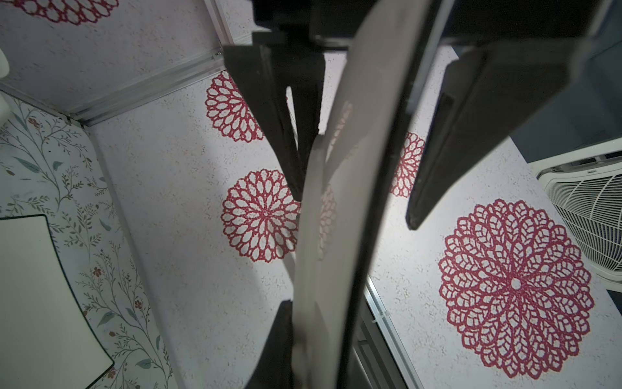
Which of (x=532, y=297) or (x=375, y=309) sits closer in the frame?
(x=375, y=309)

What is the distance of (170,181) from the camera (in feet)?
1.715

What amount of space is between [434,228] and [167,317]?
2.119 feet

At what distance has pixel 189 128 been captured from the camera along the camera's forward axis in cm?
54.7

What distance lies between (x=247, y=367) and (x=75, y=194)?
0.461 m

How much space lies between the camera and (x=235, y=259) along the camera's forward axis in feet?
1.666

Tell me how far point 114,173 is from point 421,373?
827mm

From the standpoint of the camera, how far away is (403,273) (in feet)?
1.695

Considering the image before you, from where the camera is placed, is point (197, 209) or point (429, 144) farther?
point (197, 209)

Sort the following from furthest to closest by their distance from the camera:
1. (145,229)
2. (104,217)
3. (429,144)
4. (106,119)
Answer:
(106,119) > (145,229) > (104,217) > (429,144)

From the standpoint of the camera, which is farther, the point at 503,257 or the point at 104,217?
the point at 503,257

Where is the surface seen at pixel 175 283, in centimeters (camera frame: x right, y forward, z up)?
(-30.0, 49.0, -19.8)

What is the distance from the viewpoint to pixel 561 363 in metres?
0.499

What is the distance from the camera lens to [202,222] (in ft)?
1.688

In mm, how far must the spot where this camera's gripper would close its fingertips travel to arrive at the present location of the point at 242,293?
464

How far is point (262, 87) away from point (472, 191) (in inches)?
25.16

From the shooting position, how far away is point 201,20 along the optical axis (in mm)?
473

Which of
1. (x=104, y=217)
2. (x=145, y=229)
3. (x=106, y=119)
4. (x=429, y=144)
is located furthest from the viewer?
(x=106, y=119)

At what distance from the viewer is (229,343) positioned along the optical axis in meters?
0.480

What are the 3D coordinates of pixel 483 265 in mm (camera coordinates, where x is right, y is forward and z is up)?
(422, 526, -172)

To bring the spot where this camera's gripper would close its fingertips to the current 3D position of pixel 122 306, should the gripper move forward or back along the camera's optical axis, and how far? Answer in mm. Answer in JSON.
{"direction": "forward", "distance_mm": 282}

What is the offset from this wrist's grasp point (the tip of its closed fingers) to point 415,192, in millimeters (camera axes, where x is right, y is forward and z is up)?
(50, 6, 49)

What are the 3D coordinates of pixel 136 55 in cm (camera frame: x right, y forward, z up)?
(-37.5, 47.3, 27.2)

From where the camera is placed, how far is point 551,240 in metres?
0.540

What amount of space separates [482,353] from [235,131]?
2.503 feet

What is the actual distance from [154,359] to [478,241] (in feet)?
2.388

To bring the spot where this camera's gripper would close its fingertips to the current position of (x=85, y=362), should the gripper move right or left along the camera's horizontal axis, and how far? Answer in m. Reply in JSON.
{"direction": "left", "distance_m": 0.280}
